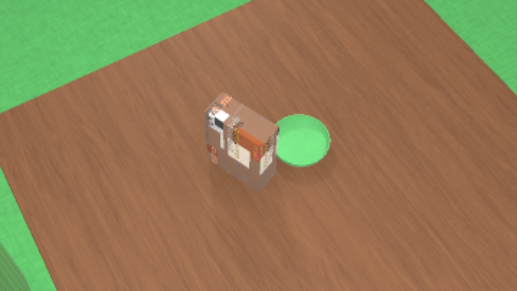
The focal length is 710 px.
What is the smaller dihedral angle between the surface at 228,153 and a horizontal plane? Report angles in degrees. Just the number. 90
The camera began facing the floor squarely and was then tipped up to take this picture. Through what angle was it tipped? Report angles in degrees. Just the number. 32
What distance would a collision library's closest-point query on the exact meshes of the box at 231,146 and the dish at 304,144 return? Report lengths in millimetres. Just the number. 19
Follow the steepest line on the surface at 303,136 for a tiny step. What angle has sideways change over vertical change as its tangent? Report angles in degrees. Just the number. 90
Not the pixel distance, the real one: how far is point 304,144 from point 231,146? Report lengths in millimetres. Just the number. 148
